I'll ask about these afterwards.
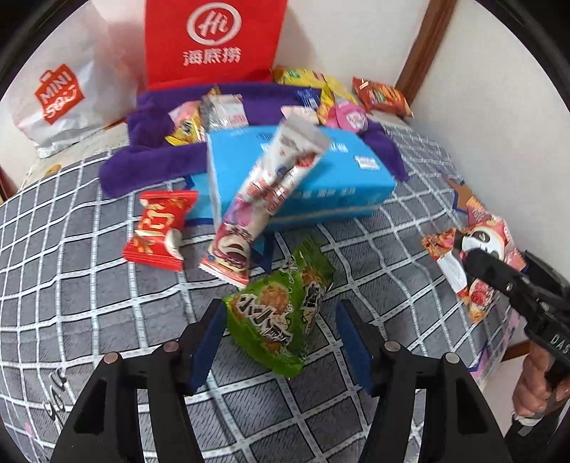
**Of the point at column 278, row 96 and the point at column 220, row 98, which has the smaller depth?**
The point at column 220, row 98

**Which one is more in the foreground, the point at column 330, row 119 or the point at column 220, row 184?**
The point at column 220, row 184

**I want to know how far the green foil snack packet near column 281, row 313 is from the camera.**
4.7 inches

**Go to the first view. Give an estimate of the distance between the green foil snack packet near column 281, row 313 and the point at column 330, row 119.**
9.7 inches

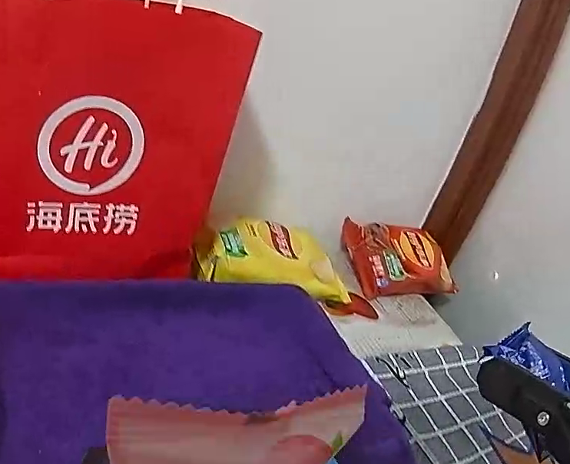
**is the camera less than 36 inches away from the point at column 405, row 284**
Yes

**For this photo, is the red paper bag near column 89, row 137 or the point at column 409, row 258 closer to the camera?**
The red paper bag near column 89, row 137

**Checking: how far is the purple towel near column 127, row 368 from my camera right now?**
14.0 inches

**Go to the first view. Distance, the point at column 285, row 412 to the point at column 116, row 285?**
6.1 inches

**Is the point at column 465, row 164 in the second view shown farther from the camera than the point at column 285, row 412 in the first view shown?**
Yes

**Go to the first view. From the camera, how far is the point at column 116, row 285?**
5.4 inches

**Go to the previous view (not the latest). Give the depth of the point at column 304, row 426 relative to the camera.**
4.4 inches

